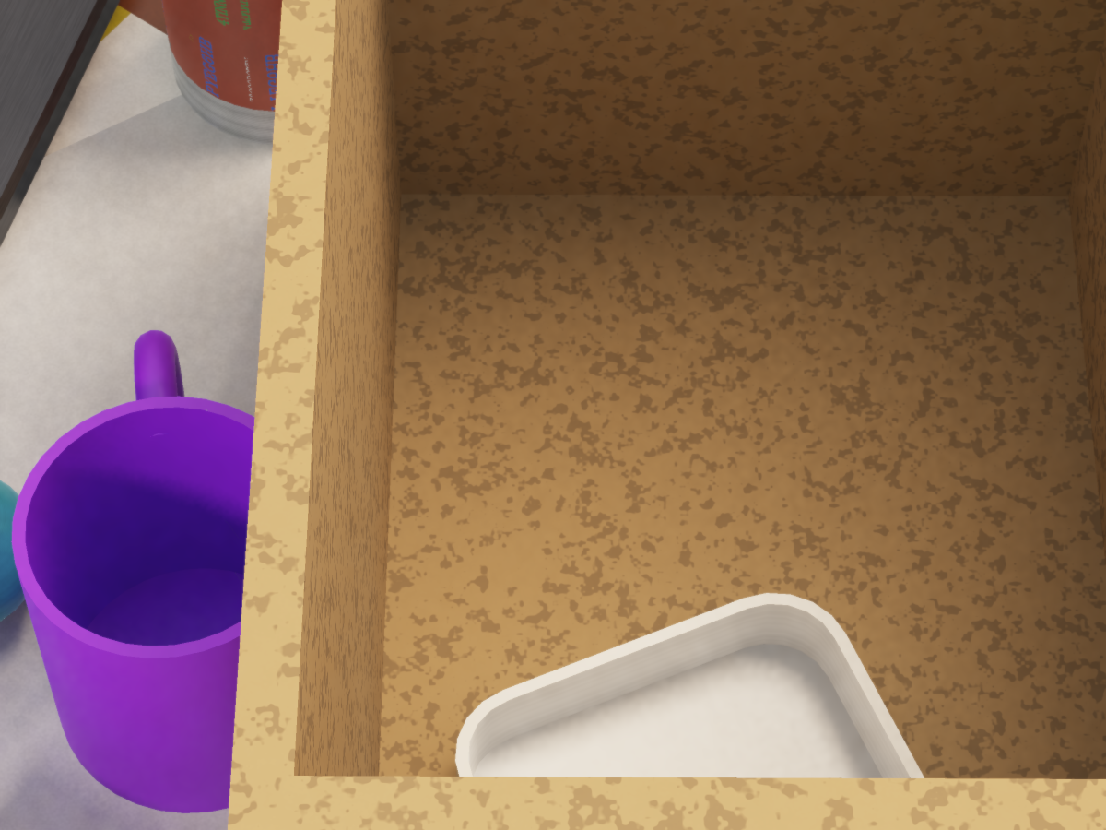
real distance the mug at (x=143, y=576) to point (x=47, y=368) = 7.3 centimetres
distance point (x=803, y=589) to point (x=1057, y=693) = 6.7 centimetres
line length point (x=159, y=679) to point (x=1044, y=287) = 27.2 centimetres
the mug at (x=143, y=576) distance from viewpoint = 79.4 centimetres
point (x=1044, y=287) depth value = 84.5 centimetres
